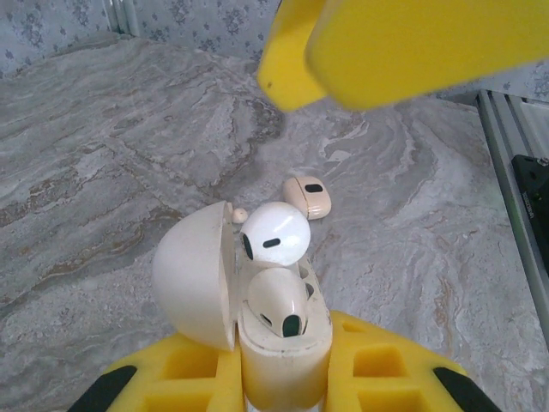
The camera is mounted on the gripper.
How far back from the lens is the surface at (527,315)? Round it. about 29 cm
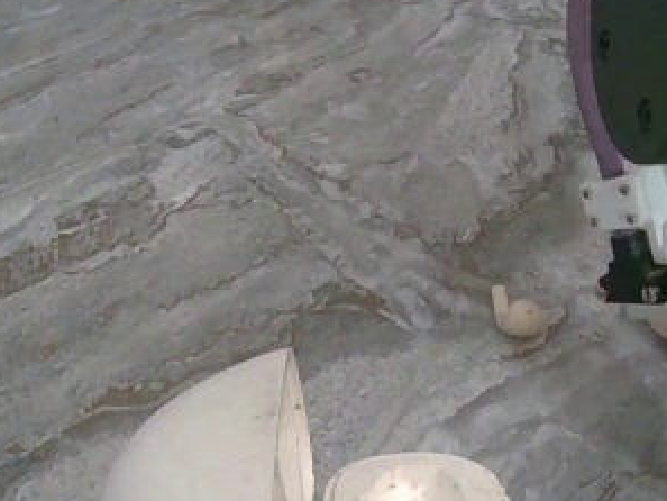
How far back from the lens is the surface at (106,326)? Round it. about 37 cm
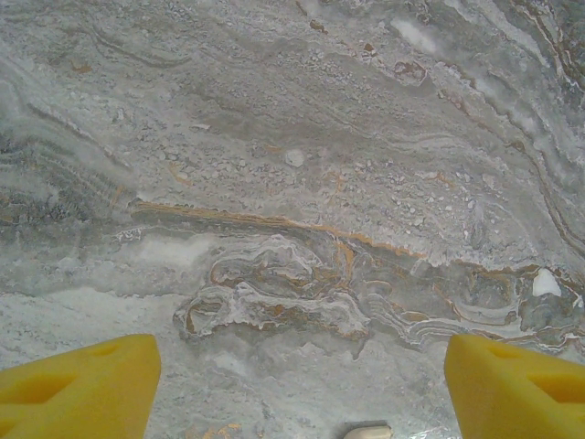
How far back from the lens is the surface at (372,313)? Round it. about 20 cm
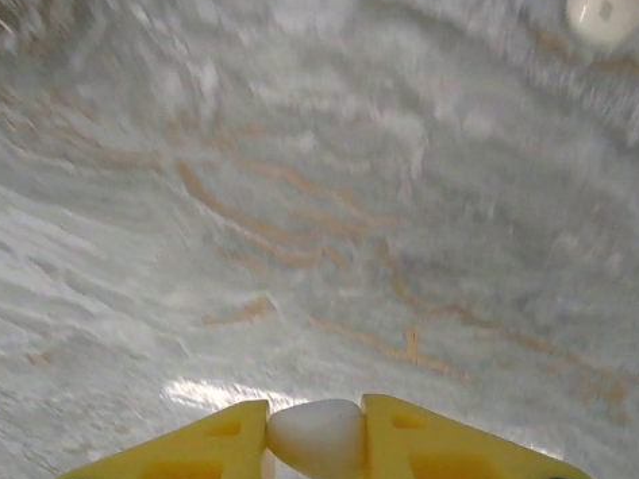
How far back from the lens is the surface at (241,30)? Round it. about 15 cm
